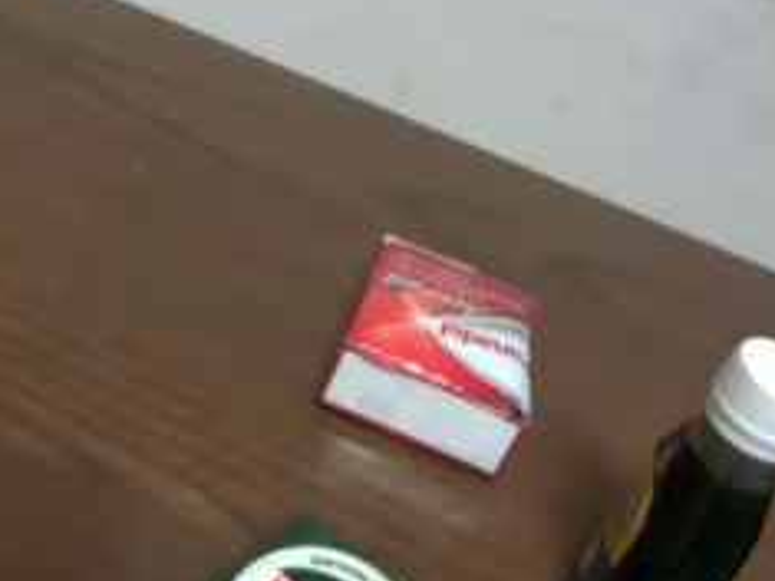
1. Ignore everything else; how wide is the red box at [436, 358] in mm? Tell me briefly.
My estimate is 65 mm.
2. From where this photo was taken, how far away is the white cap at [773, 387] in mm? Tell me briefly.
It's about 277 mm away.
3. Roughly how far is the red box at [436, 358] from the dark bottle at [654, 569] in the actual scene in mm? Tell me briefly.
roughly 104 mm
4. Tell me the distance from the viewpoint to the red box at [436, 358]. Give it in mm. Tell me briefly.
It's roughly 372 mm from the lens.
